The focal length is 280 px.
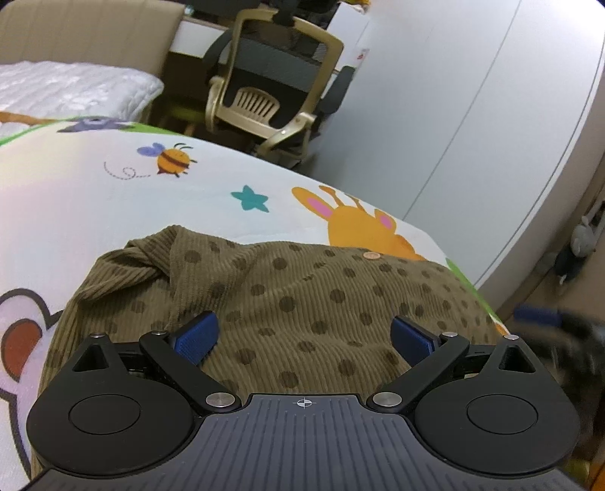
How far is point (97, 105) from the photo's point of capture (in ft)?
1.234

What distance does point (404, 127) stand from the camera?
103.5 cm

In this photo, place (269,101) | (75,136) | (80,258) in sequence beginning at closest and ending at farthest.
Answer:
(80,258) < (75,136) < (269,101)

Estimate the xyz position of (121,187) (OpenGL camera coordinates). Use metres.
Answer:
(-0.166, 0.055, -0.211)

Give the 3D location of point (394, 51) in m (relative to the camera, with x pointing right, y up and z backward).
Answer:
(0.437, 0.957, -1.074)

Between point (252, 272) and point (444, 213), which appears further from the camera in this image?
point (444, 213)

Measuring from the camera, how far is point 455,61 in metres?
0.797

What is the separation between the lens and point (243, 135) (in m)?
1.087

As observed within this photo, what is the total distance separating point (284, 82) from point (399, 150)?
1.912 feet

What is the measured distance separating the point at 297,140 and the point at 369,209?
2.648 ft

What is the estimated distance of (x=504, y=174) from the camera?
677mm

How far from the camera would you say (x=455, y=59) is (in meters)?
0.796

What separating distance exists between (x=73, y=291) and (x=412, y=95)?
1.244 metres

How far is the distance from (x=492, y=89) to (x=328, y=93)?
2.012ft

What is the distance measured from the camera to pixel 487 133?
723 mm

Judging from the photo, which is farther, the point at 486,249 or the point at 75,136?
the point at 486,249

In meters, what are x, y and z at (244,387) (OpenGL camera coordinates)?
(-0.027, -0.063, -0.113)

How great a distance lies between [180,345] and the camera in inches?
3.69

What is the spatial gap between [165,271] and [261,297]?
2.42 inches

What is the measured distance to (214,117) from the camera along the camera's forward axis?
1048 mm

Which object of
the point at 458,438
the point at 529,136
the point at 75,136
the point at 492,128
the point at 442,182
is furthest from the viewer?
the point at 442,182

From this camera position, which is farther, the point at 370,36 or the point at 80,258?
the point at 370,36

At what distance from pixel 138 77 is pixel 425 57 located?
1.130m
